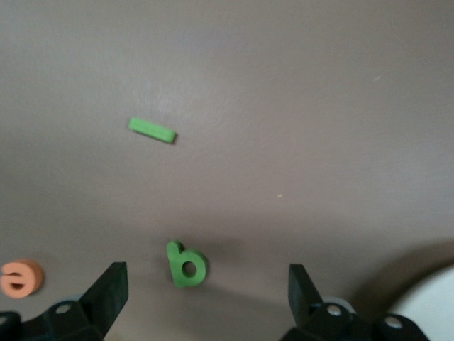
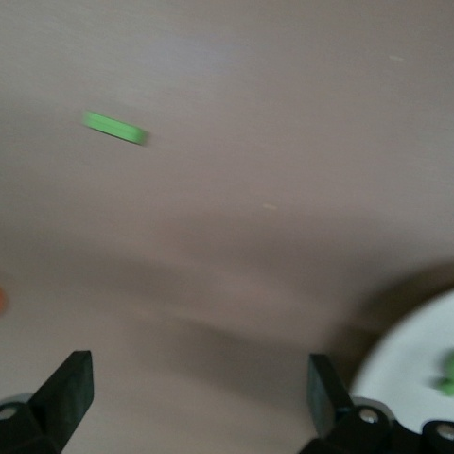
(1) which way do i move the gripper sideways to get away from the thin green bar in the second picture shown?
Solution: right
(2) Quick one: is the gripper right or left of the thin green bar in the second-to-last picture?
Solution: right
